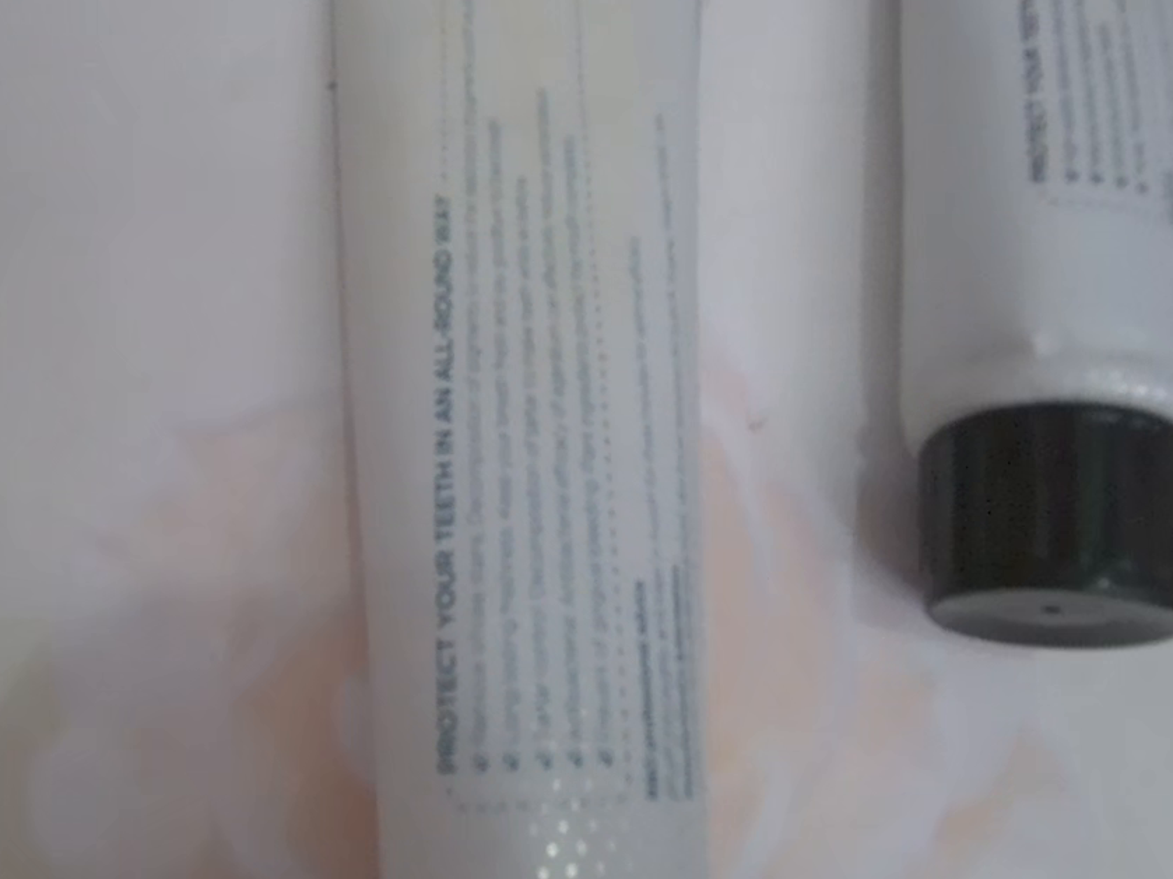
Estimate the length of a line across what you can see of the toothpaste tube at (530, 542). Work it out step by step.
Physical size ≈ 3.8 cm
Edge pixels: (359, 546), (697, 540)
Apparent size = √((697 − 359)² + (546 − 540)²) = 338 px
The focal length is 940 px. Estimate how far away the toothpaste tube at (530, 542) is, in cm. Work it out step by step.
Distance = focal length × physical size ÷ apparent size = 940 × 3.8 ÷ 338 = 10.6 cm
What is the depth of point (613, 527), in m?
0.103
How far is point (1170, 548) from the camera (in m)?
0.097
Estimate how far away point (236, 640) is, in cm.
9.8
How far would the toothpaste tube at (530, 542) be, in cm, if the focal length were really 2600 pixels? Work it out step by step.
Distance = focal length × physical size ÷ apparent size = 2600 × 3.8 ÷ 338 = 29.2 cm
